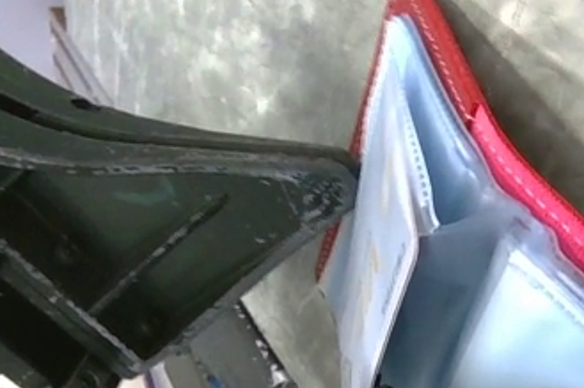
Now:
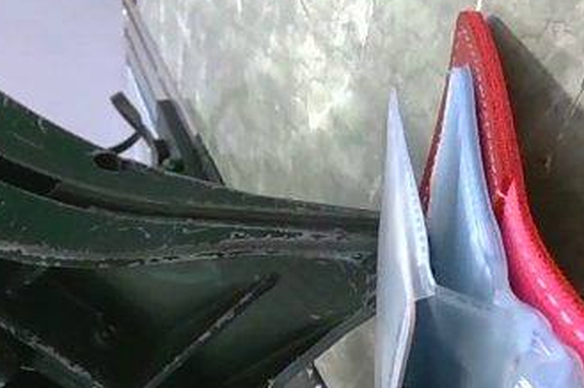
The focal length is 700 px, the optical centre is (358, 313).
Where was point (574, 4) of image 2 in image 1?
out of view
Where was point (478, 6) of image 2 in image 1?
out of view
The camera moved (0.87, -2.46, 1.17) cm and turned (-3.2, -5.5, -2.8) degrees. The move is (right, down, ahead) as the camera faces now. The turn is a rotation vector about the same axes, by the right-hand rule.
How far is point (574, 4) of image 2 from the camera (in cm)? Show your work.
Match in image 1: out of view, so can't triangulate
Estimated depth ≈ 11.5 cm
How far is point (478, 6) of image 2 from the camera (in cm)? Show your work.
Match in image 1: out of view, so can't triangulate
Estimated depth ≈ 14.0 cm
